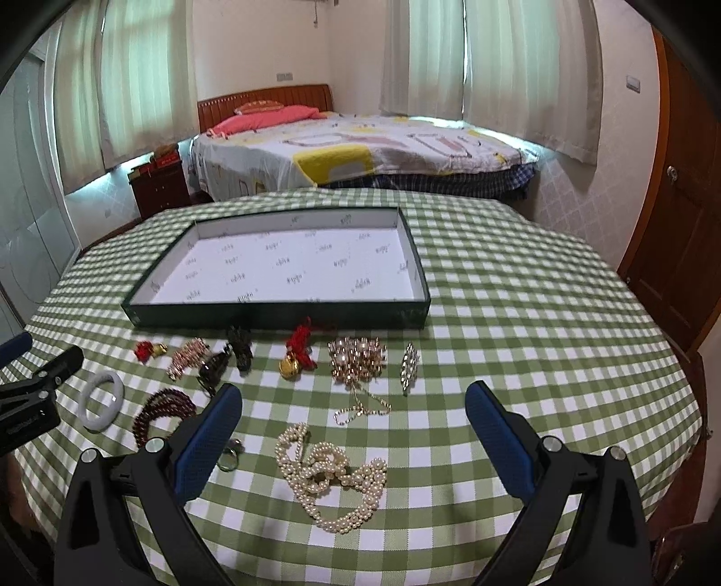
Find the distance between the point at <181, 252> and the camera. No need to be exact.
Close to 35 centimeters.
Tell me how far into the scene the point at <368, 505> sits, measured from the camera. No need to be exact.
14 centimeters from the camera.
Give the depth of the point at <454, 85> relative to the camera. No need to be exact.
Approximately 125 centimeters.
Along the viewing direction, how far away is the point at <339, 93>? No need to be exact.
About 220 centimeters.
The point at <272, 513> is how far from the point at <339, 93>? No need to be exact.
~312 centimeters
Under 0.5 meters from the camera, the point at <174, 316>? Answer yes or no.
Yes
